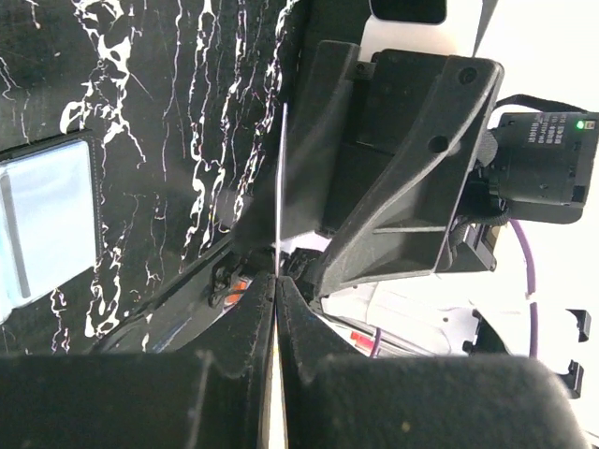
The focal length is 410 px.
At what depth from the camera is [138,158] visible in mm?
309

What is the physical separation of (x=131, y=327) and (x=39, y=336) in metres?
0.122

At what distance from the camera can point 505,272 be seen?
14.10 inches

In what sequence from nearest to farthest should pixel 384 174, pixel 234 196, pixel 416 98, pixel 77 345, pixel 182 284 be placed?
pixel 384 174, pixel 416 98, pixel 77 345, pixel 182 284, pixel 234 196

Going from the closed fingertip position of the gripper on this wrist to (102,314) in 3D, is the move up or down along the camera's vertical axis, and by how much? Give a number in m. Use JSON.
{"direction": "down", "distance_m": 0.060}

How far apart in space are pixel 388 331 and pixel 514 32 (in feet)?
1.591

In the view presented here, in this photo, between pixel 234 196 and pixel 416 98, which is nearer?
pixel 416 98

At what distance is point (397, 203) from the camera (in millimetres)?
179

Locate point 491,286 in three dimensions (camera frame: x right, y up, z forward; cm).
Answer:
(17.1, -5.5, 36.6)

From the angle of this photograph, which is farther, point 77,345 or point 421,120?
point 77,345

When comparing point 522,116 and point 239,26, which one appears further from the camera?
point 239,26

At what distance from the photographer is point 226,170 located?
0.464 metres

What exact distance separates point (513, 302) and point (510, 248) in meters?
0.051

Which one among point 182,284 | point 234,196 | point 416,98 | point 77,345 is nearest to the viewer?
point 416,98

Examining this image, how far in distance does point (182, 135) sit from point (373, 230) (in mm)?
243

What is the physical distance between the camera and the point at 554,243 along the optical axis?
70.0cm

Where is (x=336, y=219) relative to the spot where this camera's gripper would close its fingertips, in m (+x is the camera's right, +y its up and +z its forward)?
(0.030, 0.022, 0.075)

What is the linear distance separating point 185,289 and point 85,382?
1.552 ft

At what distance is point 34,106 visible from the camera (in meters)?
0.212

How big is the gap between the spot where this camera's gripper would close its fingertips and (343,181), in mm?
90

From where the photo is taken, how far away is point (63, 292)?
11.25 inches

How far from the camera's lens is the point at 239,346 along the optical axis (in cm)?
7.8

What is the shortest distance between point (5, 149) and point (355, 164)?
0.609ft

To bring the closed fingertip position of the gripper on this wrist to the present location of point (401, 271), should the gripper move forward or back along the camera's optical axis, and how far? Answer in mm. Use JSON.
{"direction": "forward", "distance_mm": 41}

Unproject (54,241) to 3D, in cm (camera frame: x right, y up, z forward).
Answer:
(-15.5, -1.1, 24.8)

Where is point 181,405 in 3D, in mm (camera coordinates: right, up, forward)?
(-9, -14, 30)

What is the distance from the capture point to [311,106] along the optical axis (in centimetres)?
20.3
